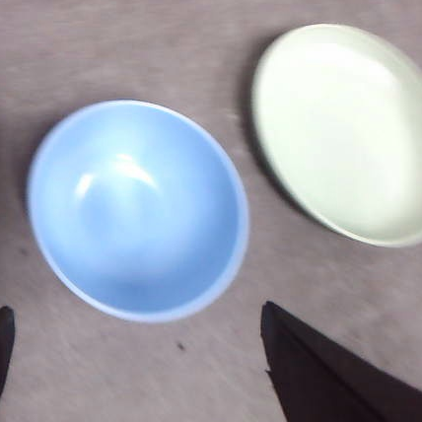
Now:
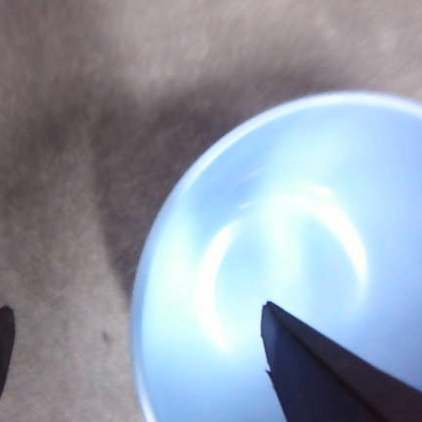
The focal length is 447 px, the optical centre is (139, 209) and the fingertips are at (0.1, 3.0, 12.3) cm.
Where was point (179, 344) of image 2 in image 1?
[65, 243]
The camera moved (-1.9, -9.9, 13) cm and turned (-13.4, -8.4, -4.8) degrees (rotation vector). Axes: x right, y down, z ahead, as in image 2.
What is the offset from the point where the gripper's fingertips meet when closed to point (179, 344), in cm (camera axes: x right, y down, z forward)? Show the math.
In image 1: (65, 243)
Lens distortion: small
Without the rotation = (65, 243) rotated by (13.4, 8.4, 4.8) degrees = (133, 134)
Disparity in y = 134 − 344 = -210 px
Pixels from centre = 134 − 209 = -75 px
Depth = (focal length × move down − pixels from centre × move ahead) / disparity = (447 × (-9.9) − (-75) × 13) / (-210) = (-4425.3 − (-975)) / (-210) = -3450.3 / (-210) = 16.4 cm
Right of the camera = (x − centre x) × depth / focal length = (179 − 139) × 16.4 / 447 = 1.5 cm
Down from the camera = (y − centre y) × depth / focal length = (344 − 209) × 16.4 / 447 = 5.0 cm
Offset = (right, down, depth) − fingertips = (1.5, 5.0, 16.4) − (0.1, 3.0, 12.3) = (1.4, 2.0, 4.1) cm
Between the fingers? no
